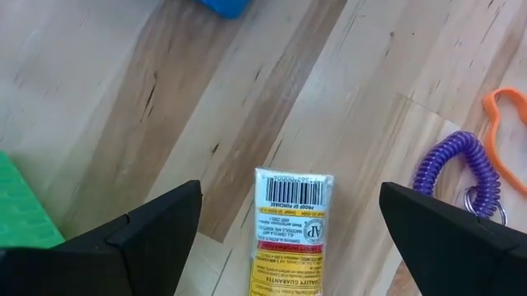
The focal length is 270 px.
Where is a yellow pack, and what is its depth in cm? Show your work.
Location: (291, 194)
Edge pixels: (255, 231), (325, 235)
Size in pixels = √((325 − 255)² + (235 − 231)²) = 70 px
Real size ≈ 3.1 cm
Distance from the camera = focal length × real size ÷ size in pixels = 270 × 3.1 ÷ 70 = 12.0 cm
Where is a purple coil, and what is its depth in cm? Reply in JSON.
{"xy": [462, 142], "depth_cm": 13.7}
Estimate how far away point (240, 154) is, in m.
0.136
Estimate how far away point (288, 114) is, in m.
0.139
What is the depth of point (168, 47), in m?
0.137
